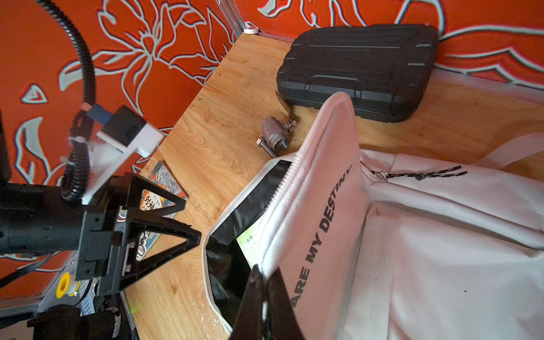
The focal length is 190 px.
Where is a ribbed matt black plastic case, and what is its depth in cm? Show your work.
Position in the image: (374, 61)
Edge pixels: (287, 54), (428, 77)
Span in the image = sqrt((428 - 287)^2 + (77 - 54)^2) = 143 px
Actual span ≈ 24.2 cm
Distance from the camera = focal length * actual span / span in the image = 190 * 24.2 / 143 = 32.2 cm
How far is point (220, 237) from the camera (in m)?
0.329
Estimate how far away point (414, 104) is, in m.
0.278
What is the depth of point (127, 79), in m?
0.504
